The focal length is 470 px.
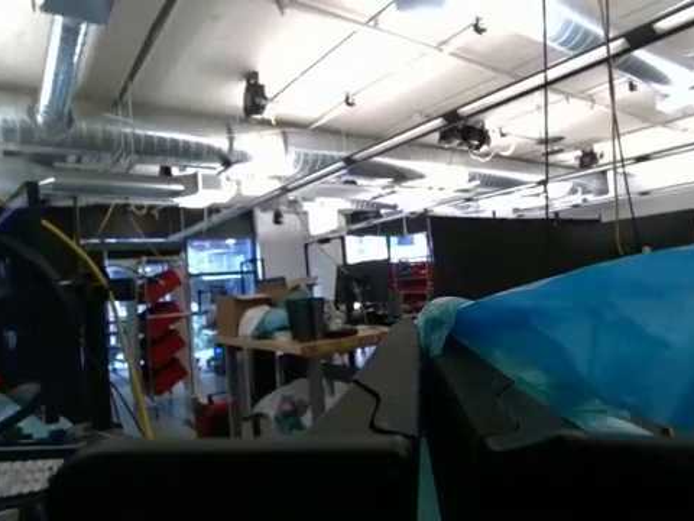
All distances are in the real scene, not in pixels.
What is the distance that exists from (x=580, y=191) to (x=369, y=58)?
121.42 inches

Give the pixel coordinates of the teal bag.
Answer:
(625, 326)

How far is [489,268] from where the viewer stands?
3.077m

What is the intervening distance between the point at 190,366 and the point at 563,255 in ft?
12.563

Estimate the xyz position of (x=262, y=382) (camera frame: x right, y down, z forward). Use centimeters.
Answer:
(-64.4, 93.6, 362.7)

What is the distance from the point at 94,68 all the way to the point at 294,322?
2.590 m

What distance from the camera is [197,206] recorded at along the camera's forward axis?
564.7cm

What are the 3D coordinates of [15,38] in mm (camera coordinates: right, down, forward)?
(-2144, -1436, 3118)

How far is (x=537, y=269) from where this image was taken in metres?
2.855

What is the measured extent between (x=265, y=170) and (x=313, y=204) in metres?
0.883

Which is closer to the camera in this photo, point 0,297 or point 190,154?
point 0,297

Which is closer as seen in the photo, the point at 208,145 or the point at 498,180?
the point at 208,145

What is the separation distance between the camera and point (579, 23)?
2.712 meters

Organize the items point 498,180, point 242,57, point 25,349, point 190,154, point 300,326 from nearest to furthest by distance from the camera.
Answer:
point 25,349
point 300,326
point 242,57
point 190,154
point 498,180

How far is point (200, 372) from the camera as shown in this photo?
4.988m

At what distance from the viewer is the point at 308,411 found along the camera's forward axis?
279.7 cm

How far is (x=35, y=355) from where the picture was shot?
2.674 ft

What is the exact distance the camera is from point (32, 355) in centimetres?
82.5
